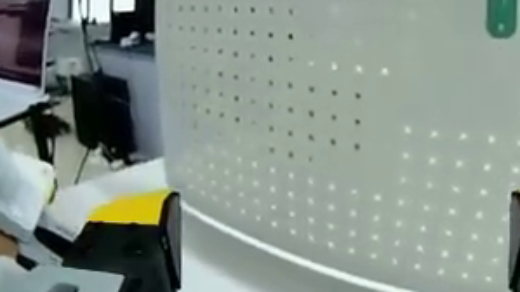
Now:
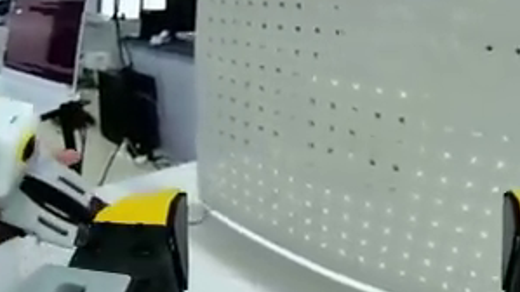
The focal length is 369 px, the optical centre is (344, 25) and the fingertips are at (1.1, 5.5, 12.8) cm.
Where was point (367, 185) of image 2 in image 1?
[332, 166]
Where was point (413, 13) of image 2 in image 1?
out of view
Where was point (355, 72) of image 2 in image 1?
[320, 51]
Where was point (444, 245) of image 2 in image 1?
[412, 225]
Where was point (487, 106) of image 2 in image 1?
[446, 77]
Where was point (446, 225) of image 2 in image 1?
[412, 203]
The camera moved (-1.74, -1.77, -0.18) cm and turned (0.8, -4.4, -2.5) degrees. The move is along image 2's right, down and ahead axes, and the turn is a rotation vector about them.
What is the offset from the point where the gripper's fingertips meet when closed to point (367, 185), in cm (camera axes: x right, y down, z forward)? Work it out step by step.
In image 1: (332, 166)
Lens distortion: too large to triangulate
Depth ~ 36.1 cm
Right of the camera ~ 2.4 cm
Down from the camera ~ 16.8 cm
Offset = (right, down, depth) - fingertips = (2.4, 16.8, 36.1) - (1.1, 5.5, 12.8) = (1.3, 11.3, 23.3) cm
Between the fingers? no
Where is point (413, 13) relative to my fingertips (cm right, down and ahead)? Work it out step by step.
In image 1: out of view, so can't triangulate
Depth ~ 33.7 cm
Right of the camera = (x - centre x) * depth / focal length = (413 - 344) * 33.7 / 369 = 6.3 cm
Down from the camera = (y - centre y) * depth / focal length = (13 - 25) * 33.7 / 369 = -1.1 cm
Offset = (right, down, depth) - fingertips = (6.3, -1.1, 33.7) - (1.1, 5.5, 12.8) = (5.2, -6.6, 20.9) cm
Between the fingers? no
